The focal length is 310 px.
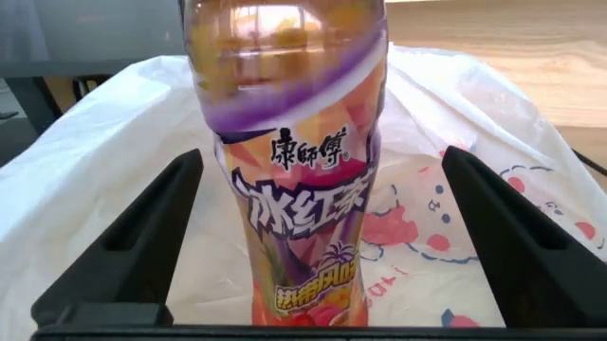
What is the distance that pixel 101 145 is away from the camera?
123 mm

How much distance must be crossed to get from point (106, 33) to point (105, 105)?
0.285 m

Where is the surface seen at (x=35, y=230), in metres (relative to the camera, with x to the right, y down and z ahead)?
(-0.092, 0.021, 0.106)

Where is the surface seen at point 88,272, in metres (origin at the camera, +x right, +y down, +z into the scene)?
(-0.049, 0.023, 0.071)

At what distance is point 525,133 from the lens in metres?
0.197

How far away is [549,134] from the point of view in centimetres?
19.0

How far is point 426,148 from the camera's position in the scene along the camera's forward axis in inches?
8.80

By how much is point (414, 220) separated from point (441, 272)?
0.041 meters

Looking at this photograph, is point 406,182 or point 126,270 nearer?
point 126,270

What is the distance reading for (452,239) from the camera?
0.220 m

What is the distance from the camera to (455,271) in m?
0.214

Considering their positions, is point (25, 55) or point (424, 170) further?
point (25, 55)

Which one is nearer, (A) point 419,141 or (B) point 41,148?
(B) point 41,148

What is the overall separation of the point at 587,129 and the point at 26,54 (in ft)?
2.212

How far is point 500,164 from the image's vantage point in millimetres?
206

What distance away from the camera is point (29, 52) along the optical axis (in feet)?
1.182

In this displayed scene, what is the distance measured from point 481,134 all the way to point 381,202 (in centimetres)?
8.8

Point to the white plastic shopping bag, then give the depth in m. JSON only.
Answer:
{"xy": [95, 123], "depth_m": 0.128}

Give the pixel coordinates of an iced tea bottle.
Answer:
[294, 170]
